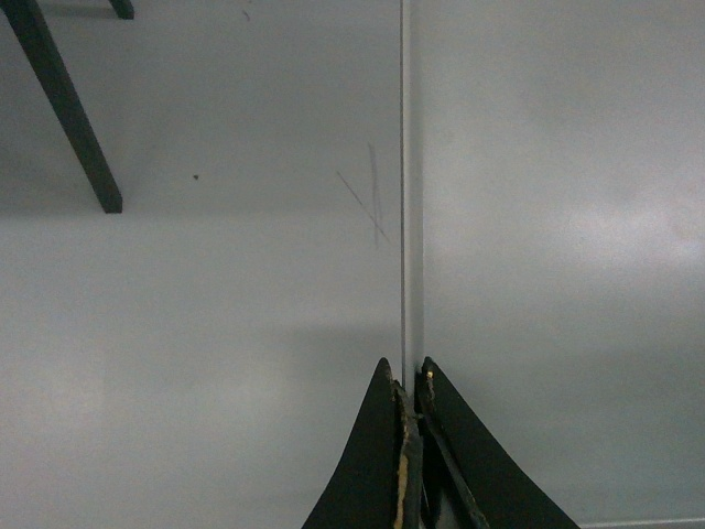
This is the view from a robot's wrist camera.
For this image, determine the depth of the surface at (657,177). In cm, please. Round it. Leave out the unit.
12

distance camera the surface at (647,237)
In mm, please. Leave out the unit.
121

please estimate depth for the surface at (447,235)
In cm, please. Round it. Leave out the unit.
12

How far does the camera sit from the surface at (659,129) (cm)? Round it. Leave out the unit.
13

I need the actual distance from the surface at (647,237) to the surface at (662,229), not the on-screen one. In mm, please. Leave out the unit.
5

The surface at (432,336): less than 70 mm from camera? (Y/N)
N

